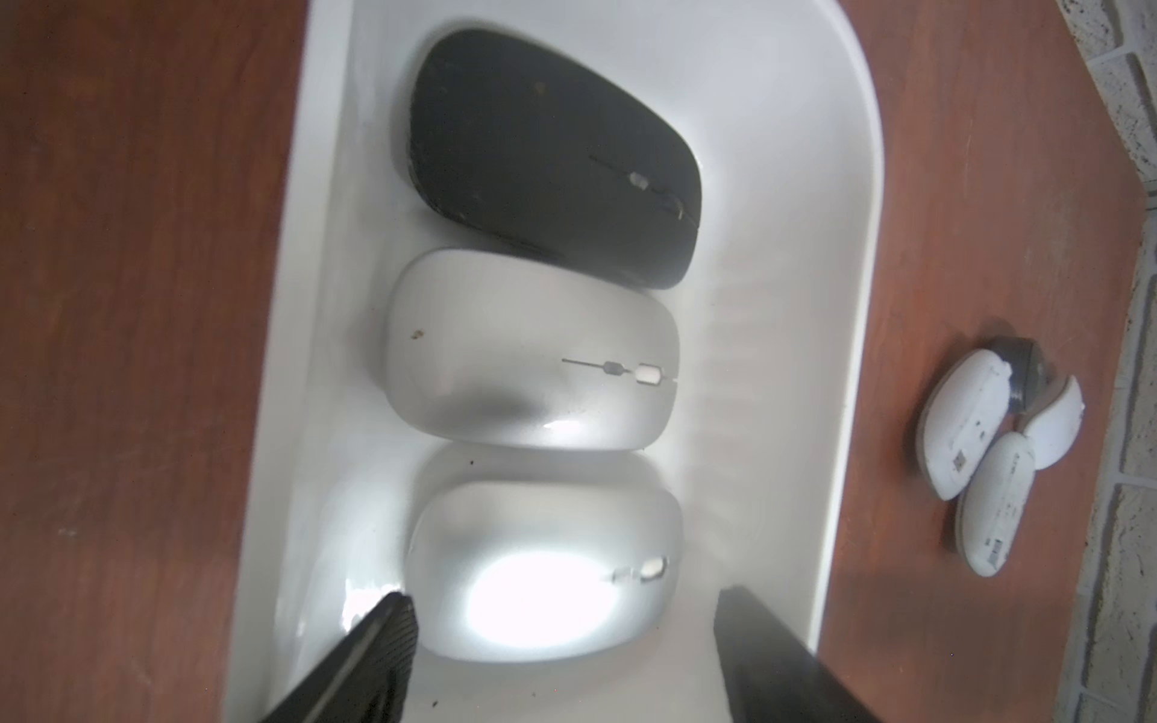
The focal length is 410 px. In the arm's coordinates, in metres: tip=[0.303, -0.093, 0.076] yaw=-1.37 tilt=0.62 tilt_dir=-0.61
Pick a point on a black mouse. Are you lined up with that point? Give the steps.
Black mouse: pixel (544, 159)
Going straight down, the gripper lands at: (517, 538)
Offset right in the image ≈ 0.009 m
Offset up in the image ≈ 0.109 m
Image right, in the arm's axes = (cos(yaw), sin(yaw)) = (cos(-1.37), sin(-1.37)) = (0.199, -0.980)
Image up, in the arm's axes = (-sin(yaw), cos(yaw)) = (0.980, 0.199)
Move = offset right * image right + offset up * image up = 0.009 * (0.199, -0.980) + 0.109 * (0.980, 0.199) = (0.109, 0.013) m
New position = tip + move = (0.303, -0.093) + (0.109, 0.013) = (0.412, -0.080) m
Distance to move = sqrt(0.109^2 + 0.013^2) = 0.110 m
Lined up (within 0.02 m)? 0.110 >= 0.02, so no
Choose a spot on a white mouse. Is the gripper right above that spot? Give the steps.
White mouse: pixel (532, 355)
Going straight down, the gripper lands at: (517, 538)
Offset right in the image ≈ 0.004 m
Offset up in the image ≈ 0.054 m
Image right, in the arm's axes = (cos(yaw), sin(yaw)) = (cos(-1.37), sin(-1.37)) = (0.199, -0.980)
Image up, in the arm's axes = (-sin(yaw), cos(yaw)) = (0.980, 0.199)
Move = offset right * image right + offset up * image up = 0.004 * (0.199, -0.980) + 0.054 * (0.980, 0.199) = (0.054, 0.007) m
New position = tip + move = (0.303, -0.093) + (0.054, 0.007) = (0.357, -0.086) m
Distance to move = sqrt(0.054^2 + 0.007^2) = 0.054 m
Lined up (within 0.02 m)? 0.054 >= 0.02, so no
